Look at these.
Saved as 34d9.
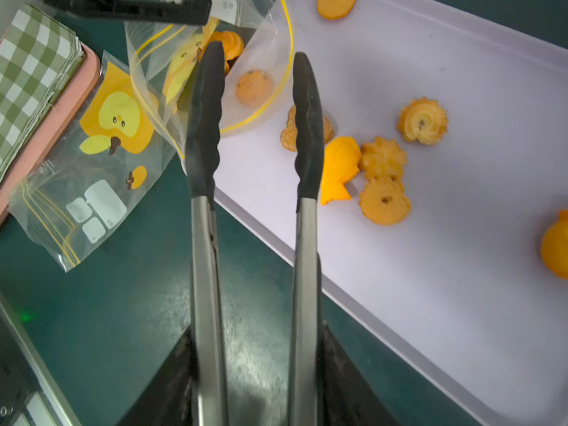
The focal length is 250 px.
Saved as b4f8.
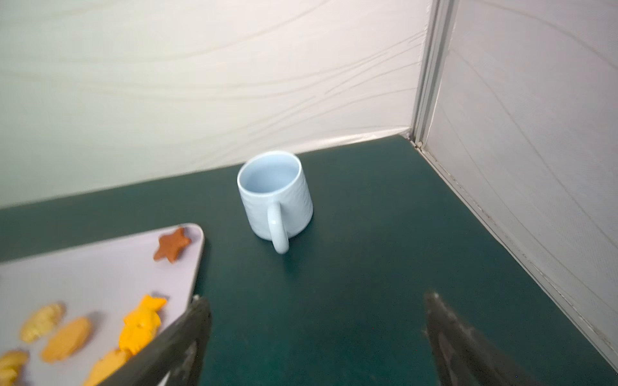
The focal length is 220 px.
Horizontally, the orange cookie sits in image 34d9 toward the right.
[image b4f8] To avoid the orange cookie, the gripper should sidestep right.
